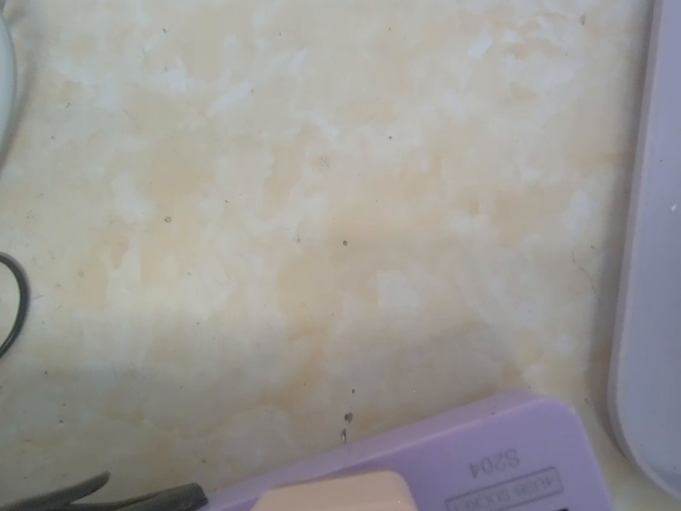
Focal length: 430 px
(1) how far the spot at (326, 412) from the spot at (453, 449)
In inches, please. Number only.
Solution: 2.3
(2) Estimate depth: the spot at (644, 184). In inches, please. Number only.
Solution: 6.7
(3) Depth of the spot at (102, 448) from the viewer in inches? Number only.
Solution: 6.6
(4) Estimate the real-world distance between the spot at (55, 51) and the spot at (102, 448). In inches, please. Number only.
Solution: 6.8
(5) How far does the camera sit from the spot at (470, 137) in inches? Number only.
Solution: 7.4
(6) From the viewpoint of this shot, is the spot at (55, 51) under 4.6 in away?
Solution: No
(7) Judge whether the spot at (453, 449) lies more than 8 in away from the camera.
Solution: No
